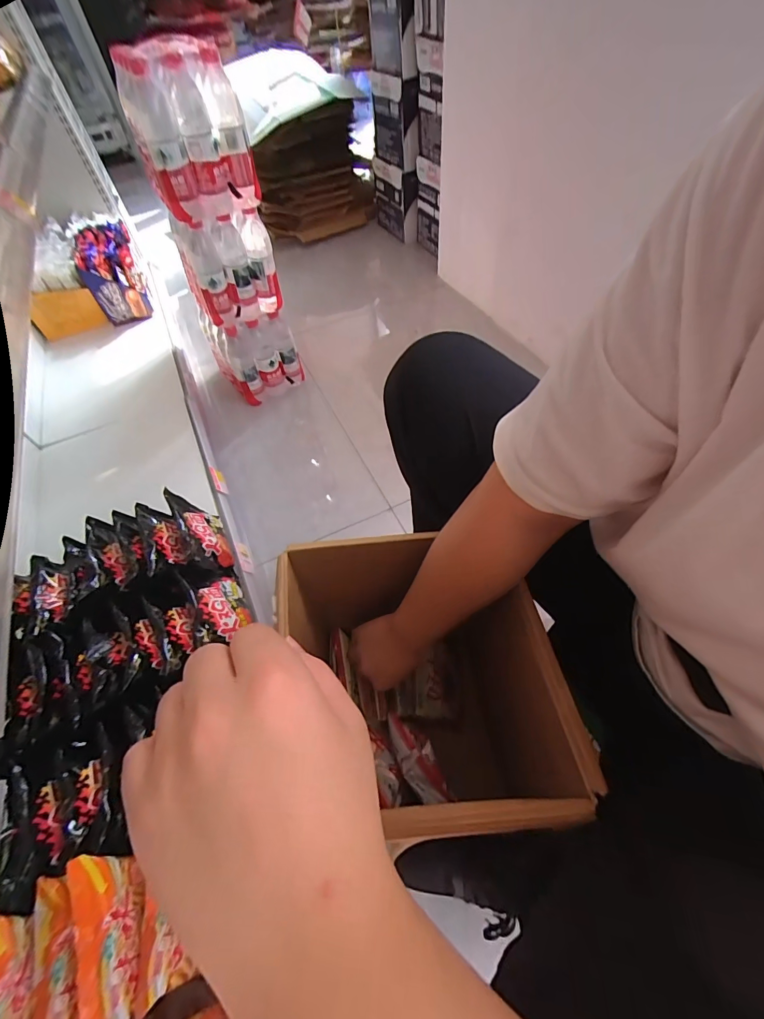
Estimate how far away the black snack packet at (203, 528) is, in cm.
70.4
